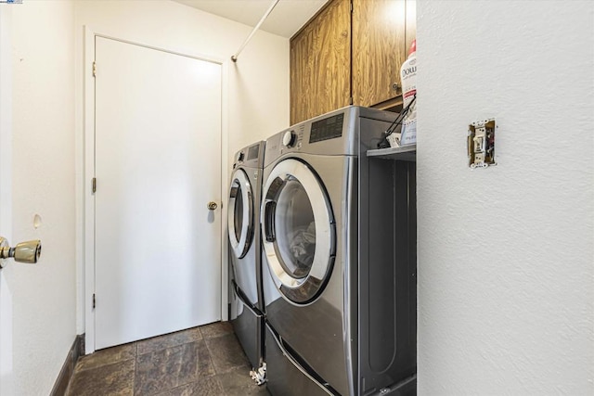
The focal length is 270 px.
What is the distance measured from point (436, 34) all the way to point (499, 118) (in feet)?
0.84

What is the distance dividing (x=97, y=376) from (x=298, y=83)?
2.40 meters

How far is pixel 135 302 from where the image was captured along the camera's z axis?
1851 mm

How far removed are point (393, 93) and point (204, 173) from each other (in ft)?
4.69

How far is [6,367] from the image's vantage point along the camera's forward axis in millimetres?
669

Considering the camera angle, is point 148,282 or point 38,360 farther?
point 148,282

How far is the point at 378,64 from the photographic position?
154 centimetres

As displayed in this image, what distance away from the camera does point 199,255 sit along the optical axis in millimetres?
2055

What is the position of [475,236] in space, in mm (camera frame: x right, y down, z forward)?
(348, 74, 526)

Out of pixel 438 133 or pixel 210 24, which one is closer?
pixel 438 133

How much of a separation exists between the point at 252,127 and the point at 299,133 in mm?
1312

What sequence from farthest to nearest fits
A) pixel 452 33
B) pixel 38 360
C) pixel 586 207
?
pixel 38 360
pixel 452 33
pixel 586 207

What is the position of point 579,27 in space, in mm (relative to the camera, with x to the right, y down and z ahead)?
(411, -248, 392)

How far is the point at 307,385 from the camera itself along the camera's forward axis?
1.01m

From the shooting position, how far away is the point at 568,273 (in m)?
0.41

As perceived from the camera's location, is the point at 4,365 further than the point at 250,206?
No

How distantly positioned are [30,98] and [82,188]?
838 millimetres

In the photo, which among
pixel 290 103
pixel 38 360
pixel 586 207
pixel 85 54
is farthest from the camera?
pixel 290 103

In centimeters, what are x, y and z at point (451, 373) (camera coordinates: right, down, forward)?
(33, 38, 58)

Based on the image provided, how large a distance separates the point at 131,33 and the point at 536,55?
2232 mm

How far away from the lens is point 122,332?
182 centimetres

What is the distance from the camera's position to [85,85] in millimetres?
1697

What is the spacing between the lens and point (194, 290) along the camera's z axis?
6.69 ft
